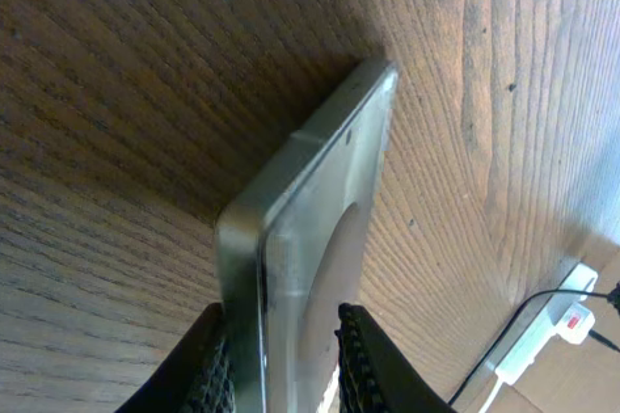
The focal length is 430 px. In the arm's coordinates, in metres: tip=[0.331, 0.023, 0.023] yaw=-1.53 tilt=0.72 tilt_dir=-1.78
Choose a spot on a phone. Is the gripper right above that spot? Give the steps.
Phone: at (311, 224)
Spot straight below the gripper: (286, 317)
Offset right in the image ≈ 0.013 m
Offset up in the image ≈ 0.016 m
Image right, in the arm's axes = (cos(yaw), sin(yaw)) = (cos(-1.53), sin(-1.53)) = (0.041, -0.999)
Image up, in the arm's axes = (-sin(yaw), cos(yaw)) = (0.999, 0.041)
Move = offset right * image right + offset up * image up = 0.013 * (0.041, -0.999) + 0.016 * (0.999, 0.041) = (0.017, -0.012) m
Target = tip + move = (0.331, 0.023) + (0.017, -0.012) = (0.348, 0.011) m
Length of the move = sqrt(0.017^2 + (-0.012)^2) = 0.021 m
Lined up (within 0.02 m)? 0.021 >= 0.02, so no
